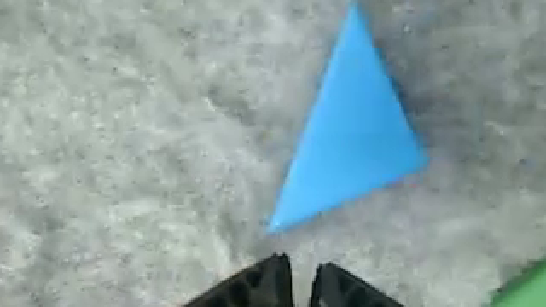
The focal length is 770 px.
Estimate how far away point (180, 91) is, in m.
0.165
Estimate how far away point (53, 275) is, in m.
0.175
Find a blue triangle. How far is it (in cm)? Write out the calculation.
Position in the image: (347, 128)
Edges: (310, 116), (423, 158)
Size in pixels = √((423 - 310)² + (158 - 116)²) = 121 px
Real size ≈ 2.4 cm
Depth = focal length × real size / size in pixels = 770 × 2.4 / 121 = 15.3 cm
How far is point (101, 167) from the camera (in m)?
0.169
